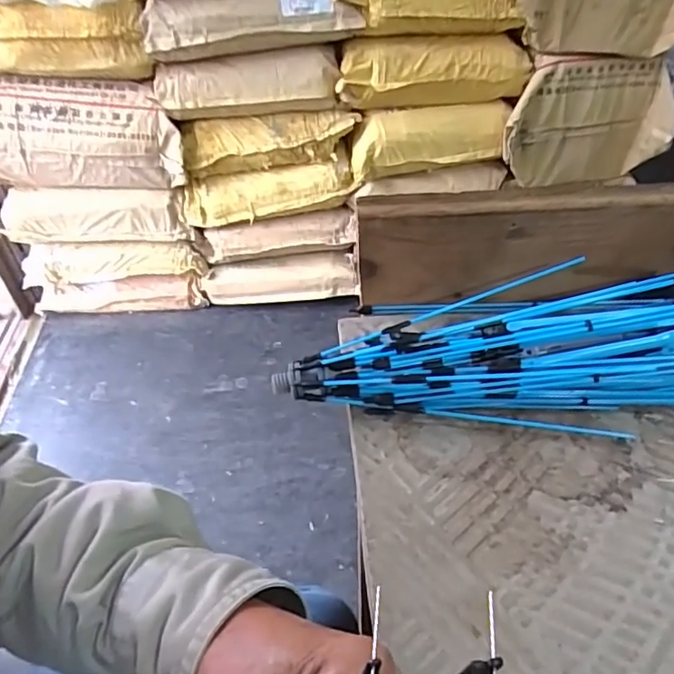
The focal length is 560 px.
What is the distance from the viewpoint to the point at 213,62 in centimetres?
115.6

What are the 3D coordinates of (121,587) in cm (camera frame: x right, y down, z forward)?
(-9.3, 10.8, 25.5)

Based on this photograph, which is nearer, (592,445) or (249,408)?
(592,445)

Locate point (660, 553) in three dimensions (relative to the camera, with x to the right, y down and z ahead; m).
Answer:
(0.181, 0.121, 0.304)

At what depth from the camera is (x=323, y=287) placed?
4.907 ft

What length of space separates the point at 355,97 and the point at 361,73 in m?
0.055

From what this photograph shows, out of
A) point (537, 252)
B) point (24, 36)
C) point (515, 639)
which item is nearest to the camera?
point (515, 639)

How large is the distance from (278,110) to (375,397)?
102.5cm

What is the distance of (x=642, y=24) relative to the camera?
110.8 cm

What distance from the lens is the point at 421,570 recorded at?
30.3 centimetres

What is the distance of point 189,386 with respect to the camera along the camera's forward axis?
53.70 inches

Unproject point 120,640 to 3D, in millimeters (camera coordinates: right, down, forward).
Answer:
(-89, 126, 243)

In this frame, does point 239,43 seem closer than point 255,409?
Yes

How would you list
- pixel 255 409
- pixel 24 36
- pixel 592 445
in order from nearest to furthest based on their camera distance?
pixel 592 445 < pixel 24 36 < pixel 255 409

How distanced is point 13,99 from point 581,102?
120.8 cm

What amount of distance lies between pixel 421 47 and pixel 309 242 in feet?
1.708

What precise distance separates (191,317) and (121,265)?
0.695 feet

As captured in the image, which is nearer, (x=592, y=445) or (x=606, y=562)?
(x=606, y=562)

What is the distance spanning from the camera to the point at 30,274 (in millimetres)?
1399

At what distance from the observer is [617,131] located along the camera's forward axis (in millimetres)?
1296

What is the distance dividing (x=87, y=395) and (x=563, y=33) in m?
1.315

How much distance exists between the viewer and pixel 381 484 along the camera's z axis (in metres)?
0.341

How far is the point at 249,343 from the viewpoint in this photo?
1.468 meters
